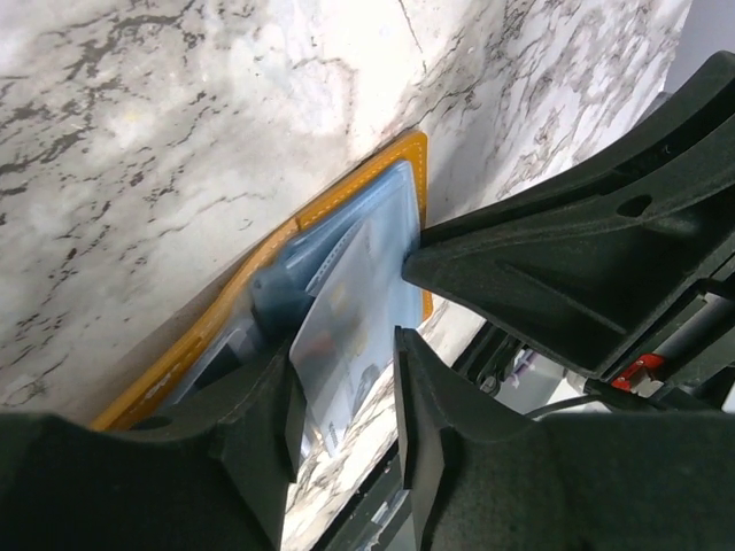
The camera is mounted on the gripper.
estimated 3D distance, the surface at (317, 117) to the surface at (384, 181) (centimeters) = 3.4
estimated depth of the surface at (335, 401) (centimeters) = 17.0
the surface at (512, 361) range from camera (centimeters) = 41.7
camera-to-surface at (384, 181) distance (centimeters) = 14.7
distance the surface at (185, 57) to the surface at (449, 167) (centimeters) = 12.3
